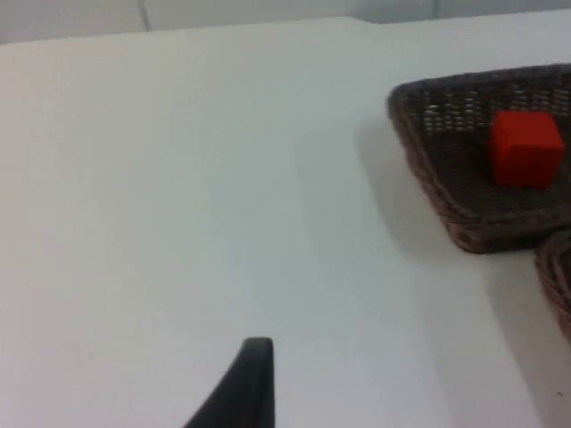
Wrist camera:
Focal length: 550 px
(1) Distance from the spot at x=44, y=268 to the spot at x=148, y=338 (centimetres)?
Solution: 12
(2) ok so the spot at x=359, y=15 and the spot at x=148, y=338, which one is further away from the camera in this shot
Solution: spot at x=359, y=15
(3) In this picture, how far from the camera is the spot at x=178, y=371 (centimetres)?
Solution: 42
(4) The spot at x=114, y=299 or the spot at x=298, y=184: which one is nearer the camera?
Solution: spot at x=114, y=299
(5) What is the true 3D distance from the spot at x=298, y=184 to the spot at x=114, y=299 (centimetres)?
Solution: 21
(6) Need depth of the spot at x=103, y=256 from the camera. [centimetres]
Solution: 49
(7) Tell me the distance between the spot at x=103, y=256 and the spot at x=359, y=15. [centimetres]
Solution: 49
